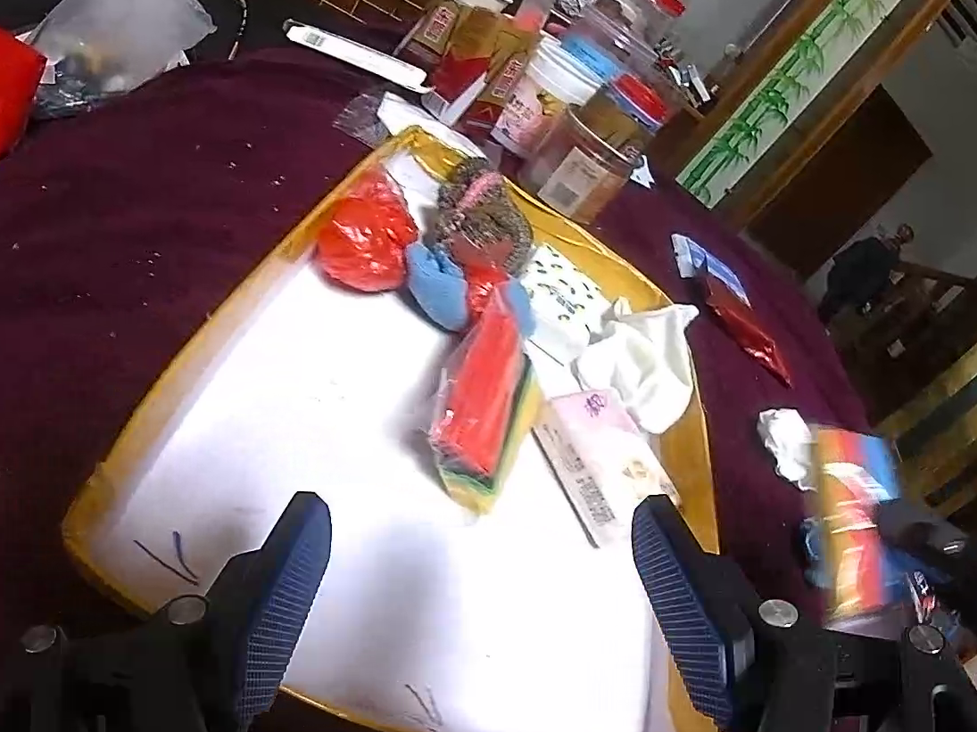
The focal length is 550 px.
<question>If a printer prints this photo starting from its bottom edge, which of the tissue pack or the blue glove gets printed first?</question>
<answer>The tissue pack</answer>
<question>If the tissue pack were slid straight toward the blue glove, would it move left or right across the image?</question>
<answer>Left</answer>
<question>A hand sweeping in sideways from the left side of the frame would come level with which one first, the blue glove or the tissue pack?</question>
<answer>The blue glove</answer>
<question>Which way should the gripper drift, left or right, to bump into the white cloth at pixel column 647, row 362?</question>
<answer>Right</answer>
